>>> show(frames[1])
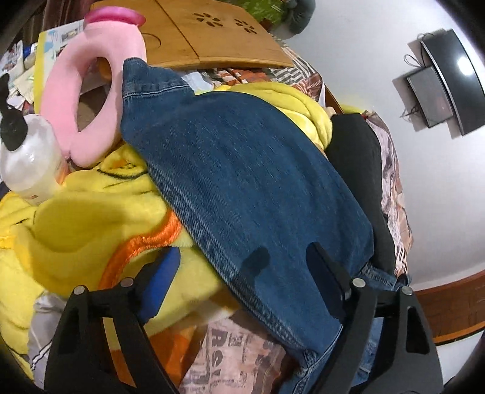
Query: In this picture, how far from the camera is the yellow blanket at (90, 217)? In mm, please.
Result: 85
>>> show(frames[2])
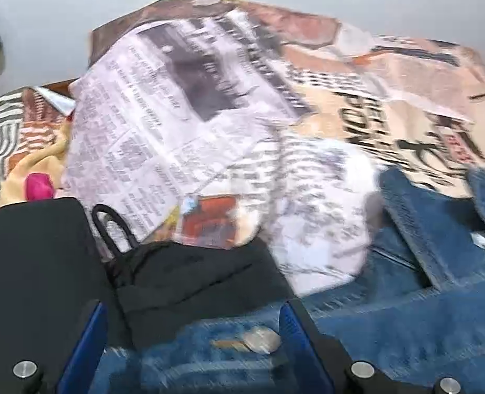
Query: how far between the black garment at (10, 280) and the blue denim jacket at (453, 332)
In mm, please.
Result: 256
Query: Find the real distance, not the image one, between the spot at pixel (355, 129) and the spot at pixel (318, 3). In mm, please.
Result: 935
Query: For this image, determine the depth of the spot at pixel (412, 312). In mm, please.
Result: 151
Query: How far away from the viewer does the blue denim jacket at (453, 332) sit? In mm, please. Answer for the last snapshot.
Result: 129
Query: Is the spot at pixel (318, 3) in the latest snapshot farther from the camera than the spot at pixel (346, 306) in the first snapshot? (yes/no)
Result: Yes.
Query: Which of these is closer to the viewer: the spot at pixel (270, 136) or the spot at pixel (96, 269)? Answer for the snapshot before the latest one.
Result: spot at pixel (96, 269)
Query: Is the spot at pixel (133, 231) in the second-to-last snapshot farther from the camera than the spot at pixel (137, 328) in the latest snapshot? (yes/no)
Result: No.
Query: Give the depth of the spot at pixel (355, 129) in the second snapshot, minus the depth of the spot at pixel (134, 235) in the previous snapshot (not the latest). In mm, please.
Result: 264
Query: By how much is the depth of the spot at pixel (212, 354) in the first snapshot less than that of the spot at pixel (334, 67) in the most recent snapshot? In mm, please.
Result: 304
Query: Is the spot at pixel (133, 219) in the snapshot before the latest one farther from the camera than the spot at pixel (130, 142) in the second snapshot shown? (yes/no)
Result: No.
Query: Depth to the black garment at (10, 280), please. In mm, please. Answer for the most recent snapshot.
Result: 155
